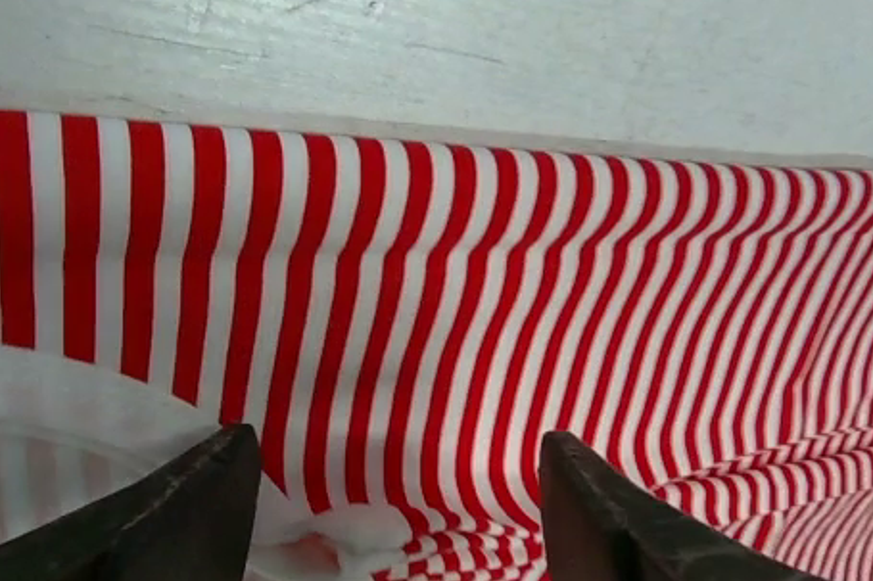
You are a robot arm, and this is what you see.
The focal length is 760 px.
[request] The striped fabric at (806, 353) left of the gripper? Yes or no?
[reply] No
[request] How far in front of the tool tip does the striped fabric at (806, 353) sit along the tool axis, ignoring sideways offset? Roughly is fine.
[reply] ~7 cm
